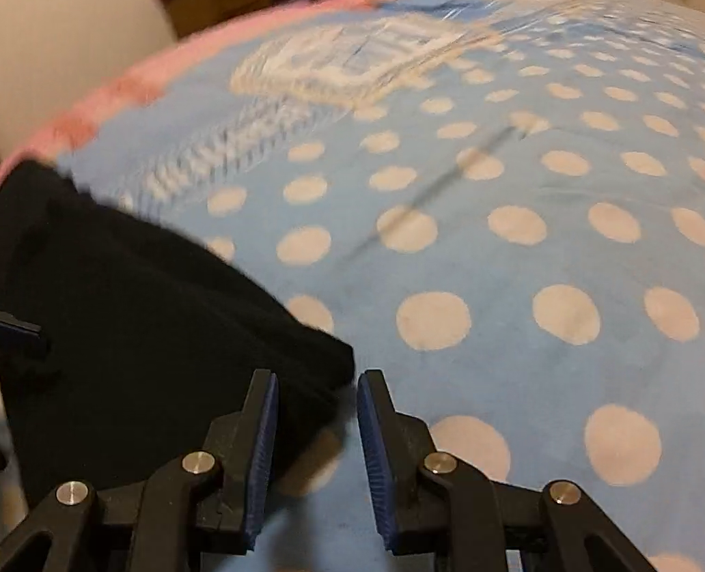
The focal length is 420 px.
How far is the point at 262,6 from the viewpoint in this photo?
1732 mm

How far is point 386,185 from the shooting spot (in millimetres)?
248

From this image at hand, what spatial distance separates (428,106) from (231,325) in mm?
259

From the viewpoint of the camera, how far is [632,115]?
0.861 ft

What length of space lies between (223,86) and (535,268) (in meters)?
0.470

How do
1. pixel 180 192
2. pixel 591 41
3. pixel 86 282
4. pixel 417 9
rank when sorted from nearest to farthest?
pixel 86 282
pixel 180 192
pixel 591 41
pixel 417 9

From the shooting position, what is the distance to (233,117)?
395 millimetres

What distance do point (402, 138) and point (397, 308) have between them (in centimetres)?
16.1

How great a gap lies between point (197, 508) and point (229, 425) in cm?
2.8

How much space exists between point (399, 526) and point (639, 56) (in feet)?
1.801

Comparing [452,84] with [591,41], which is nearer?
[452,84]

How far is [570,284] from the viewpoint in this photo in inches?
6.63

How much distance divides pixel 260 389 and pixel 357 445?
1.99 inches

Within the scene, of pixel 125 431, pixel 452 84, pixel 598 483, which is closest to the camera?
pixel 598 483

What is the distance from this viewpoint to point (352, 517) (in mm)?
124

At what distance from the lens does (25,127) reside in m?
1.575

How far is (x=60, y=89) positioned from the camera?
164.0 cm

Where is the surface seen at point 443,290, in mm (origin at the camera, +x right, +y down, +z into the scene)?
(40, 2, 180)

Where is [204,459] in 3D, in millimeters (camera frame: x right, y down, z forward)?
(-30, 36, 78)

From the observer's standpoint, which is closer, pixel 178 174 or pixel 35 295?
pixel 35 295

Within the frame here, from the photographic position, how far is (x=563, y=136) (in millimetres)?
253

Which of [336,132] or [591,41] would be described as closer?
[336,132]

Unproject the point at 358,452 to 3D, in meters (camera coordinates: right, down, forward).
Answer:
(0.003, 0.058, 0.139)
